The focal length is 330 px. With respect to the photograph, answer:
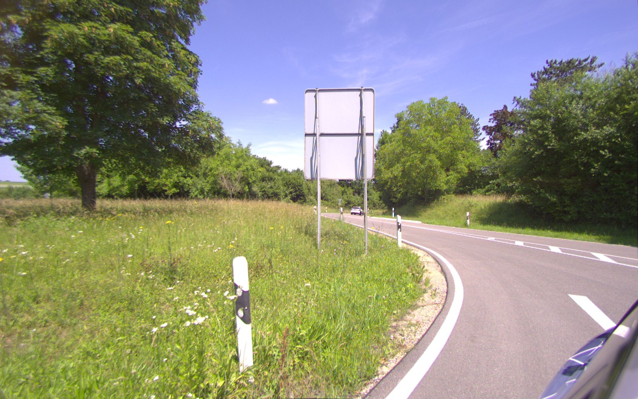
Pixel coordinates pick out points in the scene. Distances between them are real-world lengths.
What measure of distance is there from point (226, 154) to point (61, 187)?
18.4 meters

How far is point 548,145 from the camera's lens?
773 inches

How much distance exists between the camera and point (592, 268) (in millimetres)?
7401

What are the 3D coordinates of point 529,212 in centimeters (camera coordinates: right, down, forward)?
(1414, 109, 2176)

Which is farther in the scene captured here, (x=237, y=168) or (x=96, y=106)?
(x=237, y=168)

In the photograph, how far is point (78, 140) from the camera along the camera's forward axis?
1096 cm

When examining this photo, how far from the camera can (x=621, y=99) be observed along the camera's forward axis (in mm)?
16899

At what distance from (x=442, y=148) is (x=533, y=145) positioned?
474 inches

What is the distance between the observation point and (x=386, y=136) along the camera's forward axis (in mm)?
50352

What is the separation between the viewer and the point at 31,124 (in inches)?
365

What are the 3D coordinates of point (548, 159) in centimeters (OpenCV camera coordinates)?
(1380, -208, 1950)

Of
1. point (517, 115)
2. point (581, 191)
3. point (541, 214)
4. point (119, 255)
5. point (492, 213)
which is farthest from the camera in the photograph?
point (517, 115)

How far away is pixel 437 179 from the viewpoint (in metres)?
33.1

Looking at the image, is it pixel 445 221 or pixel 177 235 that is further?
pixel 445 221

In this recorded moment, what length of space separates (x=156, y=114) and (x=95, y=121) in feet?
6.60

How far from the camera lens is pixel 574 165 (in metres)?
20.1

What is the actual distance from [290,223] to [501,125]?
1860 inches

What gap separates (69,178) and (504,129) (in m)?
49.8

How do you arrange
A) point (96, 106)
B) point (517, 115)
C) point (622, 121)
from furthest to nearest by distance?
point (517, 115)
point (622, 121)
point (96, 106)

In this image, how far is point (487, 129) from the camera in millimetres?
48920

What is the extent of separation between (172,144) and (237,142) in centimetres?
3169

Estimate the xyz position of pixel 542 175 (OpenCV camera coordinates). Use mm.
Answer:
(13480, -1141, 19493)

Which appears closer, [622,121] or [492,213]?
[622,121]
